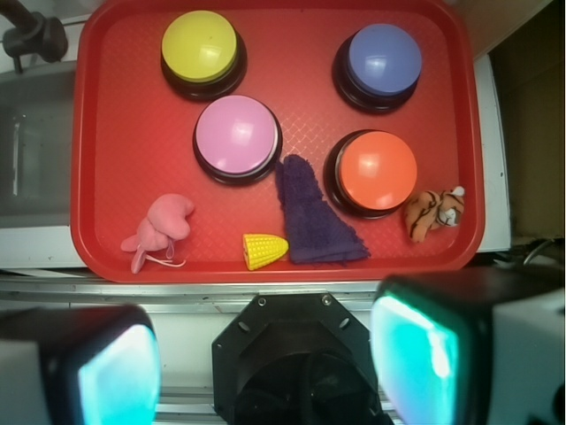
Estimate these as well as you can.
Q1. Give the pixel coordinates of the toy tiger.
A1. (432,212)

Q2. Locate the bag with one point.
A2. Not in view.

Q3. Where in the image do you see the pink button, and how far from the camera (in centimeters)?
A3. (236,135), 27 centimetres

Q4. Where in the image do you see the dark blue cloth, and how far from the camera (in centimeters)?
A4. (311,218), 28 centimetres

